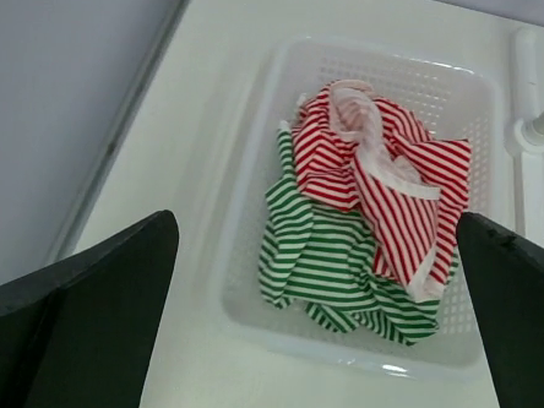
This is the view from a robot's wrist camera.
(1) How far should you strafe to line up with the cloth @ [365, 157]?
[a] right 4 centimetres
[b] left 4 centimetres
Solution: [a] right 4 centimetres
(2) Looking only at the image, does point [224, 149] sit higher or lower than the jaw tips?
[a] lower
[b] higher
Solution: [b] higher
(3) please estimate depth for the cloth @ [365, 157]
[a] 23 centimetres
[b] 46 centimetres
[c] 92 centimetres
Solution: [b] 46 centimetres
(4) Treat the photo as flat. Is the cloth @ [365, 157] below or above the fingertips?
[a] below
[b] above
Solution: [b] above
